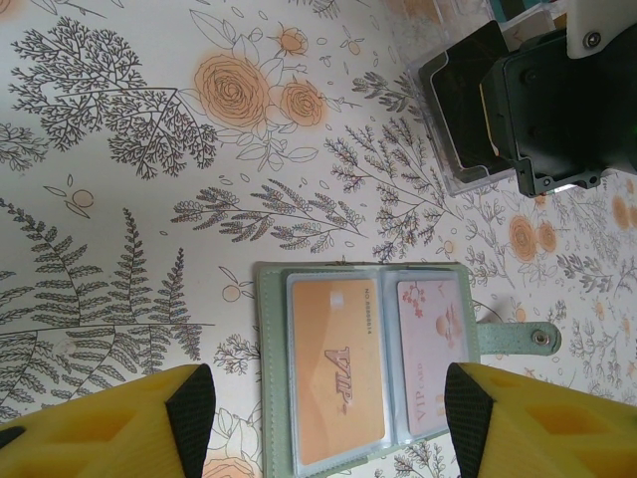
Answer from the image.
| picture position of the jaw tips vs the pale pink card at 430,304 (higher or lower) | lower |
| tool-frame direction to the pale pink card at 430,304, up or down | down |
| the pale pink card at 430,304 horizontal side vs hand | right |
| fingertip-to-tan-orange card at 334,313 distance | 11 centimetres |
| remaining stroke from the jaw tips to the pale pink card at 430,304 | 13 centimetres |
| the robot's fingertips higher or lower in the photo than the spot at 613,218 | lower |
